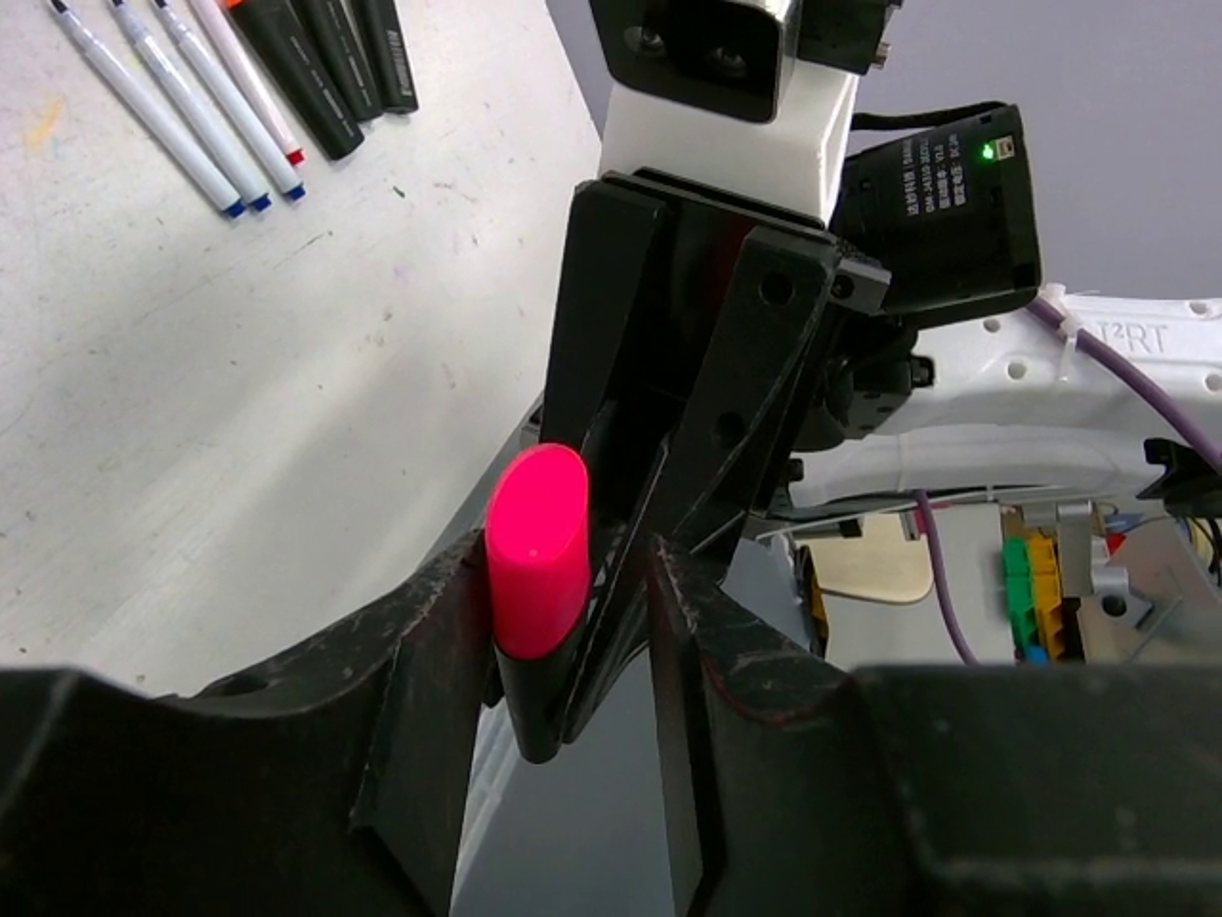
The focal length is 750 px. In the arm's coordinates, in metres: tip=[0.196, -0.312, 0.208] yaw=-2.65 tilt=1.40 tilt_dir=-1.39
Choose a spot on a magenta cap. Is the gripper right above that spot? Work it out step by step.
Magenta cap: pixel (537, 533)
Spot straight below the gripper: (59, 613)
Error right in the image ≈ -0.028 m (measured parallel to the ground, though from here the point appears right of the landing spot)
Error up in the image ≈ -0.004 m
Image right, in the arm's axes = (cos(yaw), sin(yaw)) = (cos(-2.65), sin(-2.65)) = (-0.882, -0.472)
Image up, in the arm's axes = (-sin(yaw), cos(yaw)) = (0.472, -0.882)
Move = error right × image right + error up × image up = -0.028 × (-0.882, -0.472) + (-0.004) × (0.472, -0.882) = (0.023, 0.017) m
New position = tip + move = (0.196, -0.312) + (0.023, 0.017) = (0.219, -0.295) m
Length of the move = √(0.023² + 0.017²) = 0.029 m
Lined up (within 0.02 m)? 0.029 ≥ 0.02, so no
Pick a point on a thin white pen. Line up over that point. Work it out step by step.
Thin white pen: pixel (155, 115)
Spot straight below the gripper: (59, 613)
Error right in the image ≈ -0.014 m (measured parallel to the ground, though from here the point appears right of the landing spot)
Error up in the image ≈ 0.186 m
Image right, in the arm's axes = (cos(yaw), sin(yaw)) = (cos(-2.65), sin(-2.65)) = (-0.882, -0.472)
Image up, in the arm's axes = (-sin(yaw), cos(yaw)) = (0.472, -0.882)
Move = error right × image right + error up × image up = -0.014 × (-0.882, -0.472) + 0.186 × (0.472, -0.882) = (0.100, -0.157) m
New position = tip + move = (0.196, -0.312) + (0.100, -0.157) = (0.296, -0.469) m
Length of the move = √(0.100² + (-0.157)²) = 0.186 m
Lined up to begin with (within 0.02 m)? 0.186 ≥ 0.02, so no
